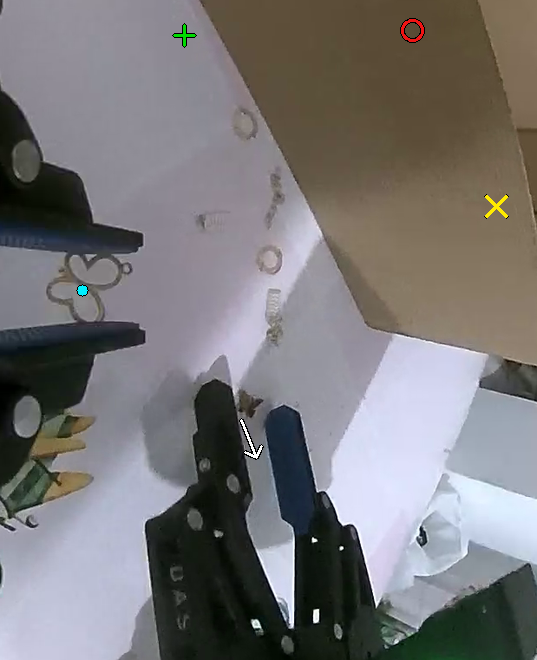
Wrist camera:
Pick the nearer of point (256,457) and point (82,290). Point (82,290).
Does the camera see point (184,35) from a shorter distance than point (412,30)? Nope.
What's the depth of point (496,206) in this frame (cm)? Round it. 17 centimetres.
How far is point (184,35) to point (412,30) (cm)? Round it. 9 centimetres.
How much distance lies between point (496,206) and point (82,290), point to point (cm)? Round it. 15 centimetres.
